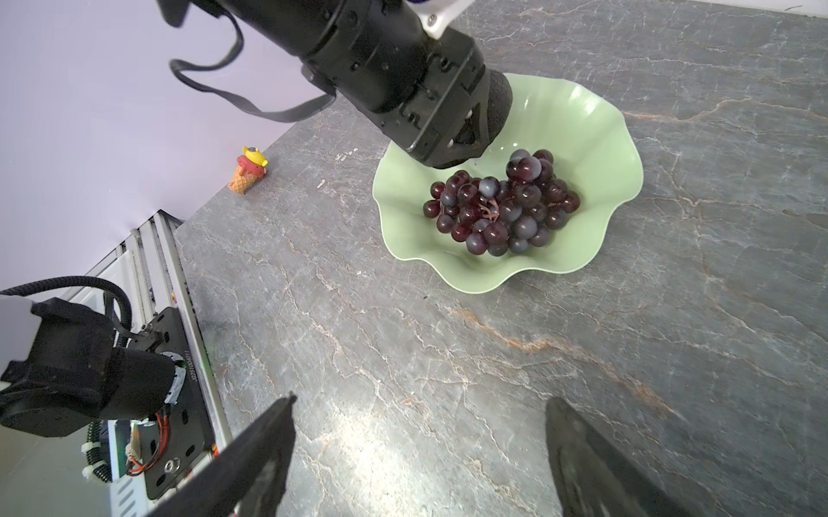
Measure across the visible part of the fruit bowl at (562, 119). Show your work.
True size ~ 21.1 cm
Opposite edges: (397, 258), (625, 122)
Size in pixels = sqrt((625 - 397)**2 + (258 - 122)**2) = 265 px
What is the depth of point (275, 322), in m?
0.335
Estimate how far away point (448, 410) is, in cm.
24.1
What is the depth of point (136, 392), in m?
0.285
